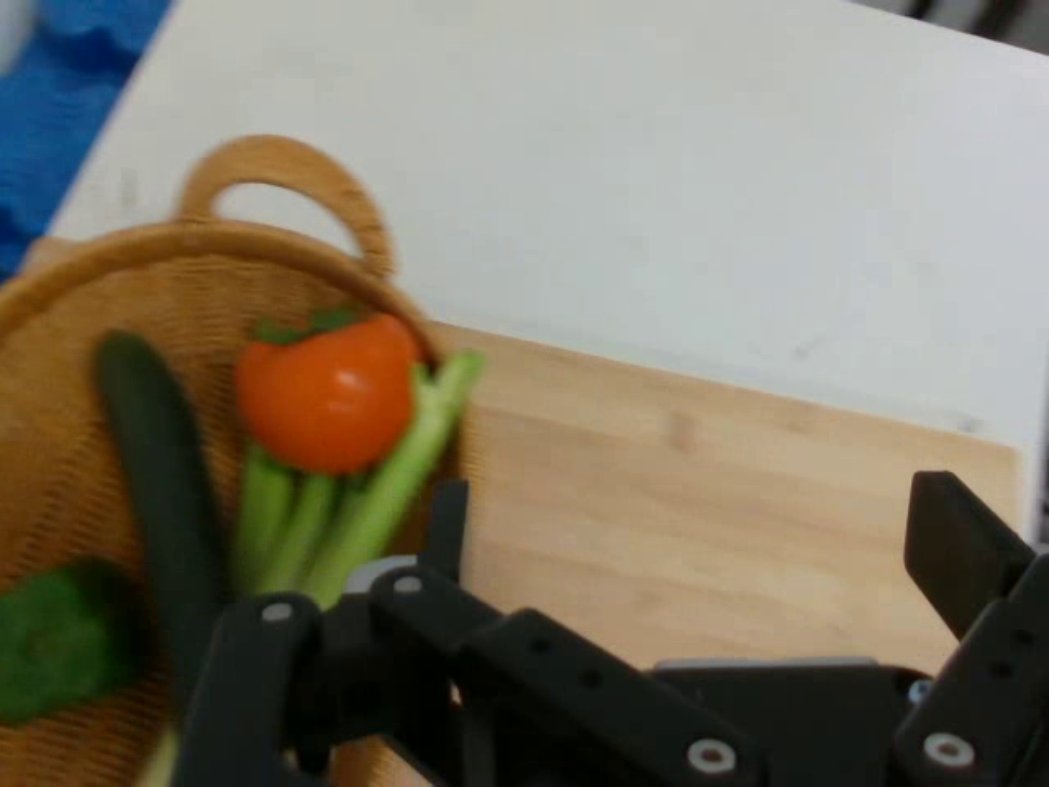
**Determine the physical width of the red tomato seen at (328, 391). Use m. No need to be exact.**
0.08m.

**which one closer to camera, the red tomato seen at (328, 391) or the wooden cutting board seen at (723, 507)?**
The red tomato.

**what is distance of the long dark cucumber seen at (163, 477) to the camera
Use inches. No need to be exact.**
18in.

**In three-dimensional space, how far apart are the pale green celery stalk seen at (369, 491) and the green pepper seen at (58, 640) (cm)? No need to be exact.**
14cm.

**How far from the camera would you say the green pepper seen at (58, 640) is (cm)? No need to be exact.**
41cm.

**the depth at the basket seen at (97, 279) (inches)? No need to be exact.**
20in.

